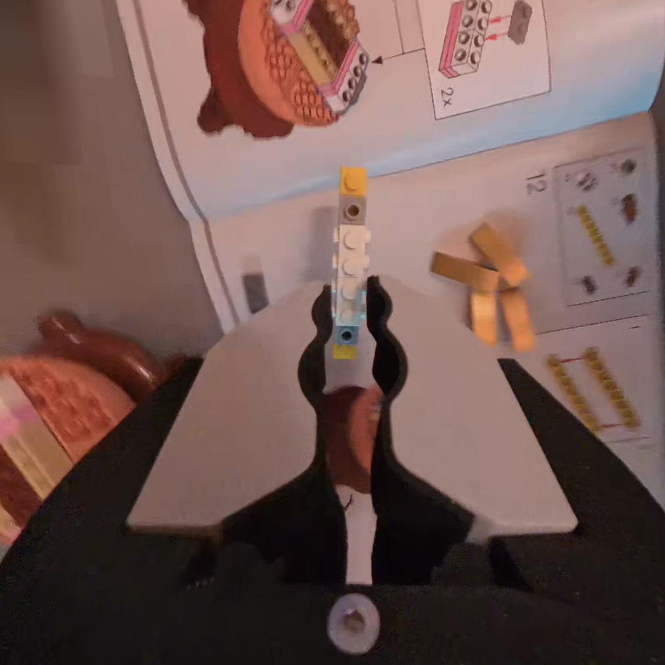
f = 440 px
(1) Between the spot at pixel column 340, row 604 and the spot at pixel column 168, row 75, how far is it in centimeters? Number only.
Solution: 17.9
(2) Find the distance between the spot at pixel column 376, row 561 and the camera. Give it in centimeters. Number only.
Solution: 22.2
(3) what is distance between the spot at pixel column 539, row 36 and the spot at pixel column 222, row 525
Give it in centimeters. Number only.
Solution: 16.5
(4) Find the distance between the spot at pixel column 619, row 425 and the camera. Give it in centimeters. Number only.
Solution: 18.2
(5) Estimate the camera's range to the spot at pixel column 340, row 604. Give it in centimeters. Number only.
Solution: 5.2
(6) Between the spot at pixel column 168, row 75 and the spot at pixel column 539, row 36, which is nearer the lens?
Solution: spot at pixel column 539, row 36
(7) Distance from camera to the spot at pixel column 222, row 525: does it exceed 20 cm? (Y/N)
Solution: N.
